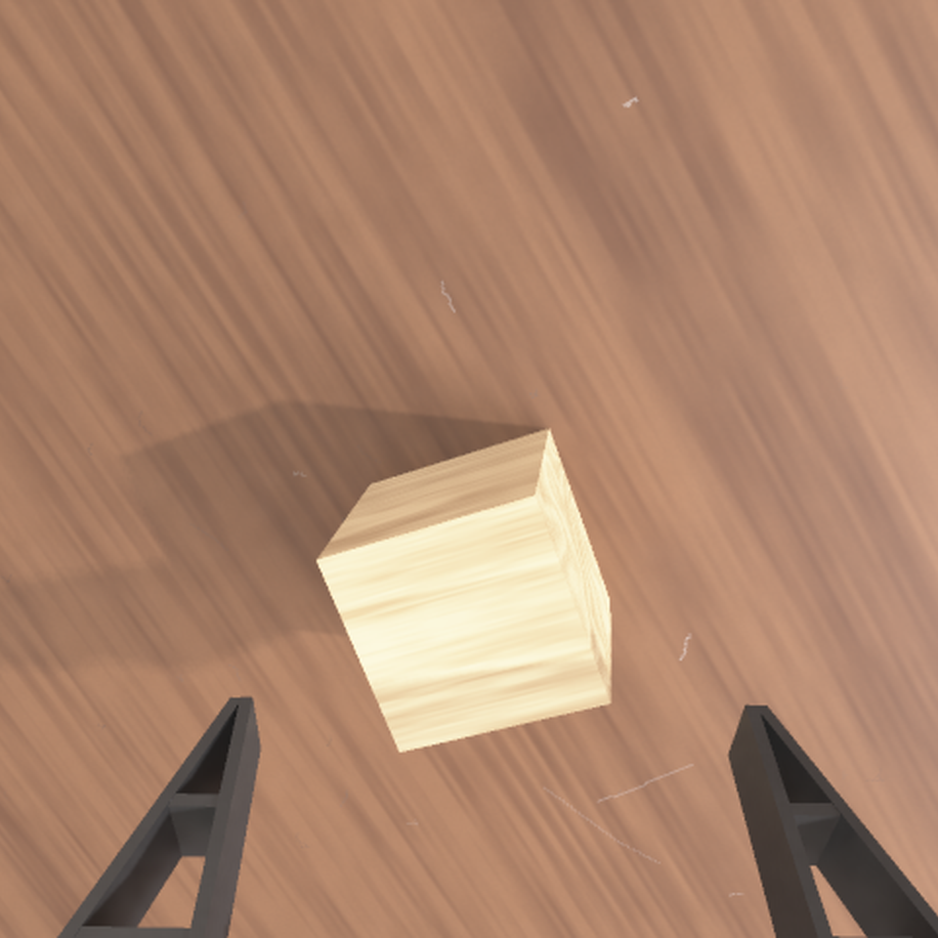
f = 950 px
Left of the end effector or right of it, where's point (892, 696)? right
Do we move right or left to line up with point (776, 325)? right
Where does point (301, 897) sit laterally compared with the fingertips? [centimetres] 4 centimetres to the left
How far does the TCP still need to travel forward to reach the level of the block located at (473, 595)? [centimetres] 2 centimetres
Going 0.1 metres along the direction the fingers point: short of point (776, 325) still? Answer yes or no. no
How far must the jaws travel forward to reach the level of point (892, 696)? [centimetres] 3 centimetres
